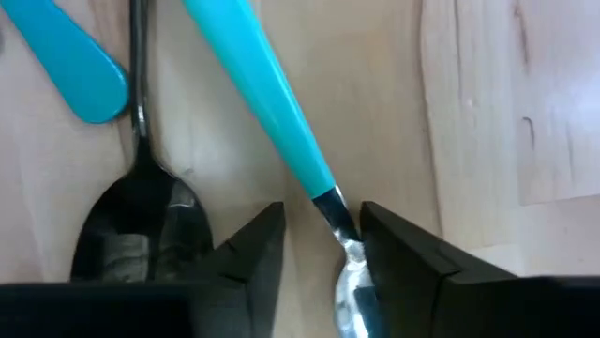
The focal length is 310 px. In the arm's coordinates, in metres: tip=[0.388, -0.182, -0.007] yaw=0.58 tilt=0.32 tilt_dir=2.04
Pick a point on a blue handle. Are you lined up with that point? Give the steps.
Blue handle: pixel (88, 78)
Where the gripper would land: (328, 219)
Gap right in the image ~ -0.079 m
Gap up in the image ~ 0.047 m
Image right, in the arm's axes = (cos(yaw), sin(yaw)) = (cos(0.58), sin(0.58)) = (0.836, 0.548)
Image up, in the arm's axes = (-sin(yaw), cos(yaw)) = (-0.548, 0.836)
Move = gap right * image right + gap up * image up = -0.079 * (0.836, 0.548) + 0.047 * (-0.548, 0.836) = (-0.092, -0.004) m
Target = tip + move = (0.388, -0.182) + (-0.092, -0.004) = (0.296, -0.186) m
Length of the move = sqrt((-0.092)**2 + (-0.004)**2) = 0.092 m
Lined up (within 0.02 m)? 0.092 >= 0.02, so no
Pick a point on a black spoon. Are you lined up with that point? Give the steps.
Black spoon: pixel (144, 236)
Where the gripper would land: (328, 219)
Gap right in the image ~ -0.062 m
Gap up in the image ~ -0.005 m
Image right, in the arm's axes = (cos(yaw), sin(yaw)) = (cos(0.58), sin(0.58)) = (0.836, 0.548)
Image up, in the arm's axes = (-sin(yaw), cos(yaw)) = (-0.548, 0.836)
Move = gap right * image right + gap up * image up = -0.062 * (0.836, 0.548) + (-0.005) * (-0.548, 0.836) = (-0.049, -0.038) m
Target = tip + move = (0.388, -0.182) + (-0.049, -0.038) = (0.339, -0.220) m
Length of the move = sqrt((-0.049)**2 + (-0.038)**2) = 0.062 m
Lined up (within 0.02 m)? 0.062 >= 0.02, so no
